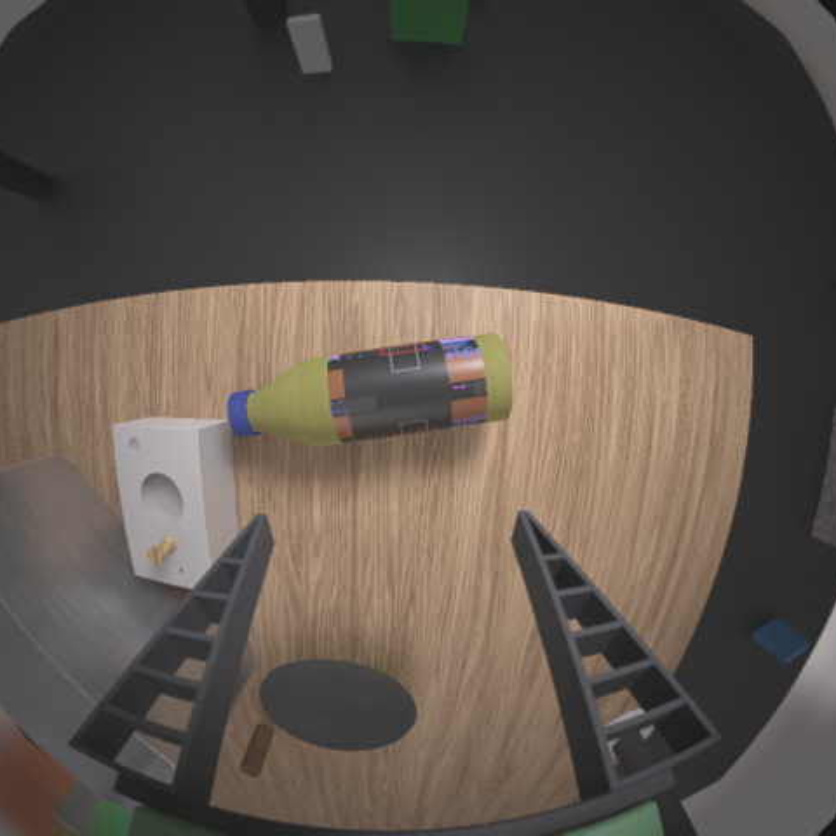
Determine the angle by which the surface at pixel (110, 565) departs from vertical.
0 degrees
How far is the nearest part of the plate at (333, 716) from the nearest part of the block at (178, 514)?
9.3 cm
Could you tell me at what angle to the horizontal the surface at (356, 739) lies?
33 degrees
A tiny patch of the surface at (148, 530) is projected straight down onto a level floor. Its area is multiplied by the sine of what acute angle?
89 degrees
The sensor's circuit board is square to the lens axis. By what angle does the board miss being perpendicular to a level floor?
83 degrees
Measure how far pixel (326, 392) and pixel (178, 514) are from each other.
14.6 cm
